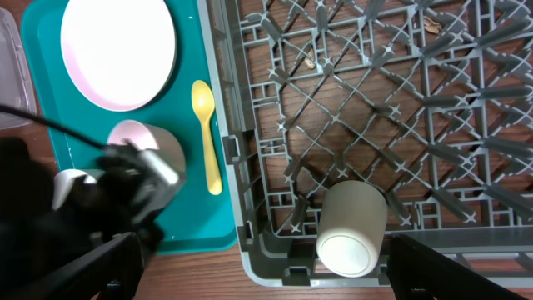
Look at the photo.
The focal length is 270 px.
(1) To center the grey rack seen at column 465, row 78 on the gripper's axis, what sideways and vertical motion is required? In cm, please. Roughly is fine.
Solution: Shift 21cm to the right and 2cm up.
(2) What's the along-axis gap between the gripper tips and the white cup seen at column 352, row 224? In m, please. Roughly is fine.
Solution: About 0.13m along the axis.
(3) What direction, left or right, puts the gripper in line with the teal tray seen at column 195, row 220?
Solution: Confirmed: left.
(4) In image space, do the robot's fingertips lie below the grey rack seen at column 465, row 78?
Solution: Yes.
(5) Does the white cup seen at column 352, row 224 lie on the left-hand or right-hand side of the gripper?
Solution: Right, I think.
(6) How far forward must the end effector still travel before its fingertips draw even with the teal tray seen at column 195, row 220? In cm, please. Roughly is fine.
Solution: Close to 26cm.
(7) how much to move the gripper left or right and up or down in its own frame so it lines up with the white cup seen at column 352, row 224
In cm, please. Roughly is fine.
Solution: It's 8cm to the right and 10cm down.
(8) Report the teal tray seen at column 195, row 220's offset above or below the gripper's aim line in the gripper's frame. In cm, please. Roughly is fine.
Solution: You'd move 20cm down.
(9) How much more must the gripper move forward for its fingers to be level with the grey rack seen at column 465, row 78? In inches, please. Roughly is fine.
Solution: Something like 9in.
